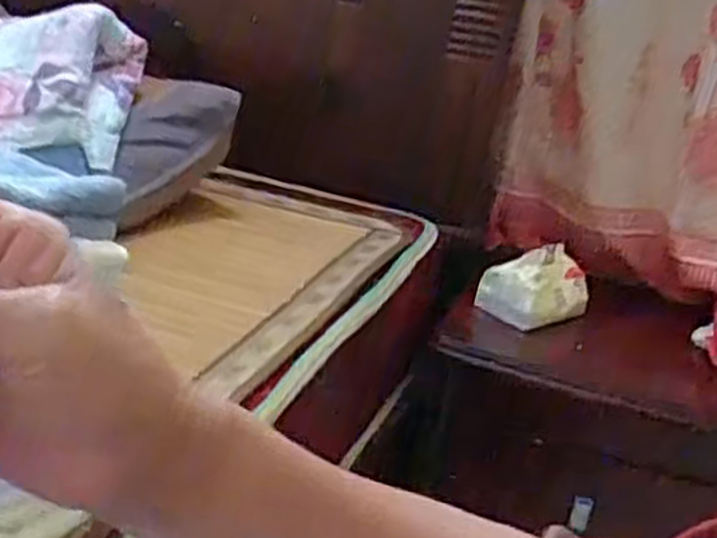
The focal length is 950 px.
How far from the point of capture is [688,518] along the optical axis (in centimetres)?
121.8

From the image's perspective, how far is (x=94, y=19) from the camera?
1.20 metres

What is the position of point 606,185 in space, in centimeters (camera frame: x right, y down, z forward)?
(36.3, -12.3, 140.2)

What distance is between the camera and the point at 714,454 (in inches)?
47.35

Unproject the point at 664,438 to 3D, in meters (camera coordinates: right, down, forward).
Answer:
(0.382, 0.211, 1.197)

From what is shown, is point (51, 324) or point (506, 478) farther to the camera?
point (506, 478)

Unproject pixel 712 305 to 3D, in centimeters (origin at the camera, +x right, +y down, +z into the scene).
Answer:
(49.2, 5.1, 133.5)

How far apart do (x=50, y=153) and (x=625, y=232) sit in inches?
31.34

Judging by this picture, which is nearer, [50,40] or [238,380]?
[238,380]

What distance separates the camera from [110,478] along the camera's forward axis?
0.30m

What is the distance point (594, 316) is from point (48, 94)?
2.516 ft

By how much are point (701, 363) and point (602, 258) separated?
0.642ft

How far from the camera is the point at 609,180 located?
1.40 meters

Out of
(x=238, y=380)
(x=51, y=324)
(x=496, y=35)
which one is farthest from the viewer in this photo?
(x=496, y=35)

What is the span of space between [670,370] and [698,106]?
0.35m

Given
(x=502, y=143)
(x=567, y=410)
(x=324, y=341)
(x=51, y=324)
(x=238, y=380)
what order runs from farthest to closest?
(x=502, y=143) > (x=567, y=410) > (x=324, y=341) > (x=238, y=380) > (x=51, y=324)

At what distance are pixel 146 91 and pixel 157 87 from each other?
19 mm

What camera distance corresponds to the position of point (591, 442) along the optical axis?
1.19 metres

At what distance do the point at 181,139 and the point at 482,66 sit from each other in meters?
0.47

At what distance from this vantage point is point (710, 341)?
4.186ft

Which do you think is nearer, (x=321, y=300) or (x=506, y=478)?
(x=321, y=300)

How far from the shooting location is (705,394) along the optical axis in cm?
123.6

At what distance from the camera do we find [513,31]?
138.2cm
